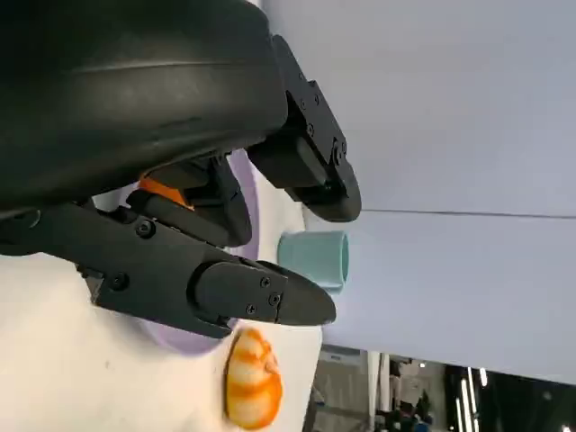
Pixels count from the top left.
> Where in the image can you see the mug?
(316, 259)
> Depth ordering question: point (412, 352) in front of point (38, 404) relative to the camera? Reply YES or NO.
NO.
